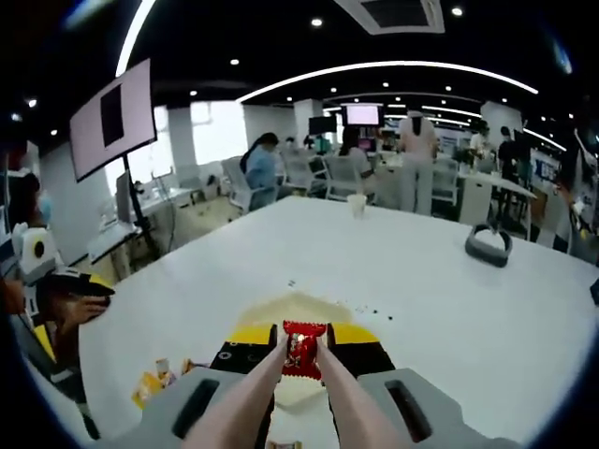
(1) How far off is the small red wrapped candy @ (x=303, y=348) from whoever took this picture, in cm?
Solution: 10.0 centimeters.
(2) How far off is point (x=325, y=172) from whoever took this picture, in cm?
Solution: 218.7 centimeters.
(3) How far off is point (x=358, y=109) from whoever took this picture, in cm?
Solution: 227.2 centimeters.
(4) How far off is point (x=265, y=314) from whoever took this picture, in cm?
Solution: 34.3 centimeters.
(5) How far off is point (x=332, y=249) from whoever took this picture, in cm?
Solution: 57.0 centimeters.
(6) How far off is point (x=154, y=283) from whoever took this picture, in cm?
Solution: 45.3 centimeters.
